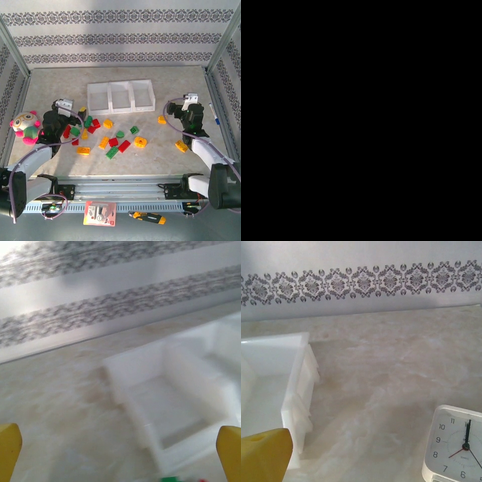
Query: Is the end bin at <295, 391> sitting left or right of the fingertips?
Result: Left.
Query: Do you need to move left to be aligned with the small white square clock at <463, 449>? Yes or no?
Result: No.
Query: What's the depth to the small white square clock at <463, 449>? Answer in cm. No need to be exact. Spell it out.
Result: Twenty-two centimetres.
